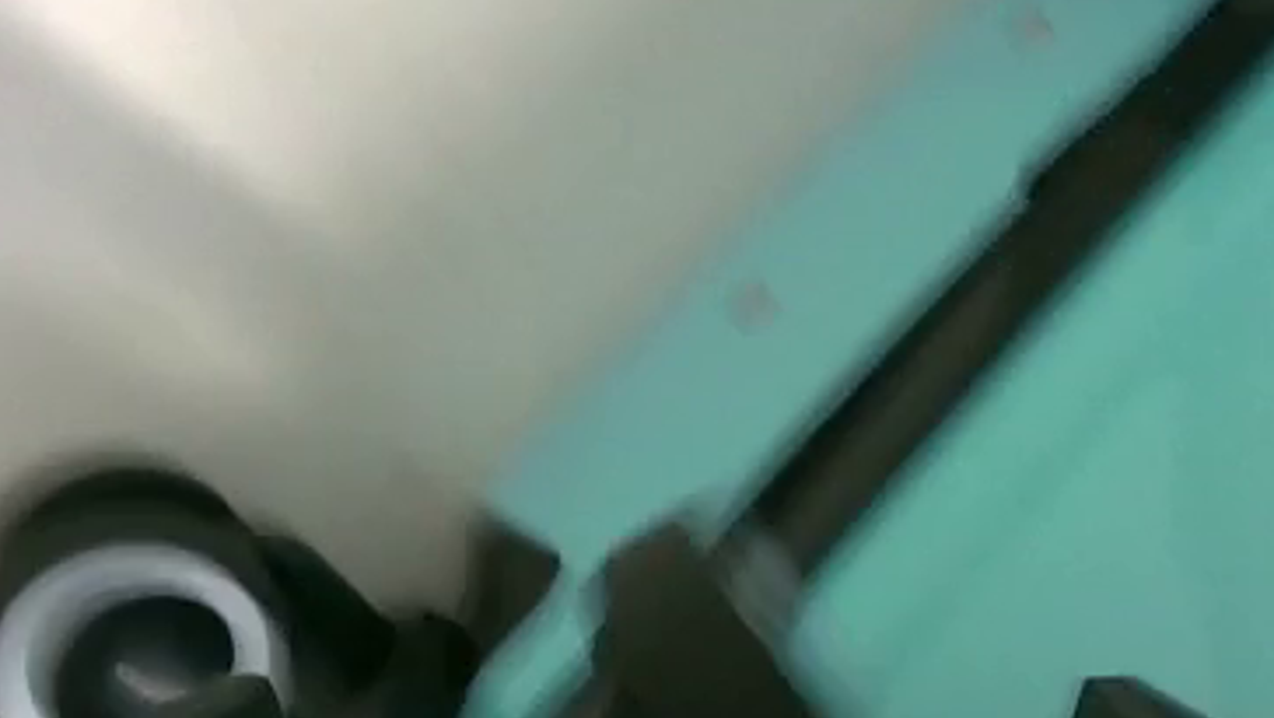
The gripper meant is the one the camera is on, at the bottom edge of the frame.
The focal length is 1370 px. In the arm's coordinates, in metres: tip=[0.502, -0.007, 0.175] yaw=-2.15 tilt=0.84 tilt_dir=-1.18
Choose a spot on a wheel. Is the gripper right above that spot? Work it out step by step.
Wheel: pixel (124, 660)
Where the gripper would land: (285, 491)
Error right in the image ≈ -0.038 m
Error up in the image ≈ -0.021 m
Image right, in the arm's axes = (cos(yaw), sin(yaw)) = (cos(-2.15), sin(-2.15)) = (-0.547, -0.837)
Image up, in the arm's axes = (-sin(yaw), cos(yaw)) = (0.837, -0.547)
Move = error right × image right + error up × image up = -0.038 × (-0.547, -0.837) + (-0.021) × (0.837, -0.547) = (0.003, 0.043) m
Goal = tip + move = (0.502, -0.007) + (0.003, 0.043) = (0.505, 0.036) m
Distance to move = √(0.003² + 0.043²) = 0.043 m
Lined up (within 0.02 m)? 0.043 ≥ 0.02, so no
